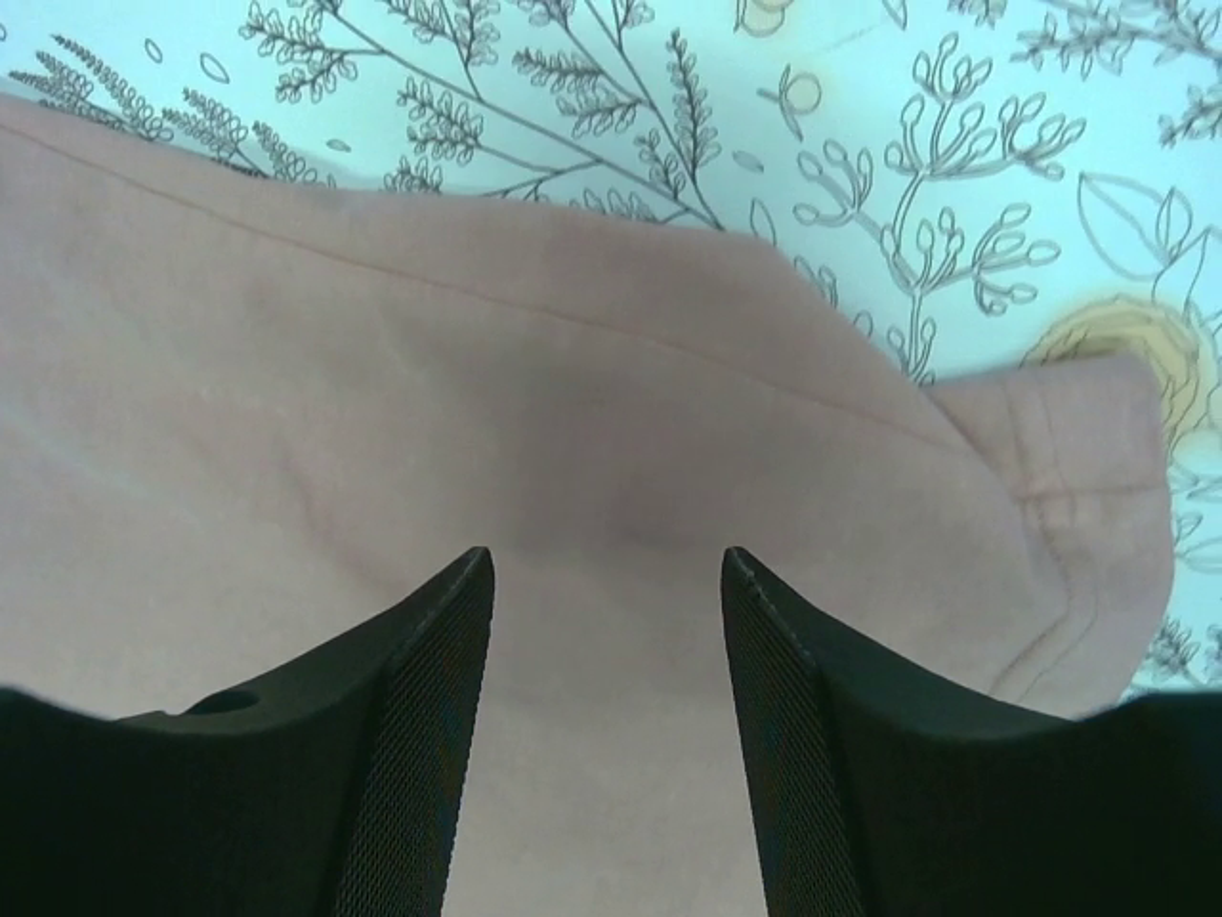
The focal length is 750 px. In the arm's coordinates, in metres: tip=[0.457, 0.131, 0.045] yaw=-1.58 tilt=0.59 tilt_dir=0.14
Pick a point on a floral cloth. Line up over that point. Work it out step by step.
Floral cloth: pixel (986, 172)
Spot straight below the gripper: (618, 513)
Gap right in the picture ≈ 0.073 m
Gap up in the picture ≈ 0.075 m
Picture right, in the arm's axes = (cos(yaw), sin(yaw)) = (cos(-1.58), sin(-1.58)) = (-0.009, -1.000)
Picture up, in the arm's axes = (-sin(yaw), cos(yaw)) = (1.000, -0.009)
Move = gap right · picture right + gap up · picture up = 0.073 · (-0.009, -1.000) + 0.075 · (1.000, -0.009) = (0.074, -0.074) m
Target = tip + move = (0.457, 0.131) + (0.074, -0.074) = (0.531, 0.057) m
Distance to move = √(0.074² + (-0.074)²) = 0.105 m
Lined up to begin with (within 0.02 m)? 0.105 ≥ 0.02, so no
